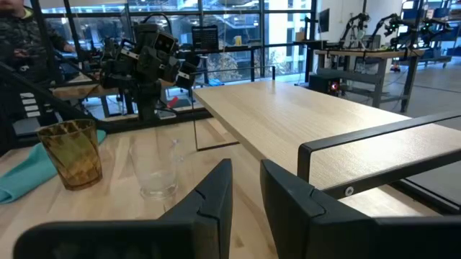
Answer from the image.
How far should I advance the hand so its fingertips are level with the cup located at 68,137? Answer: 26.0 centimetres
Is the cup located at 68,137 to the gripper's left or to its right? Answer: left
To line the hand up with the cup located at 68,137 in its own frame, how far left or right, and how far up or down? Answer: 28.0 centimetres left; 9.0 centimetres down
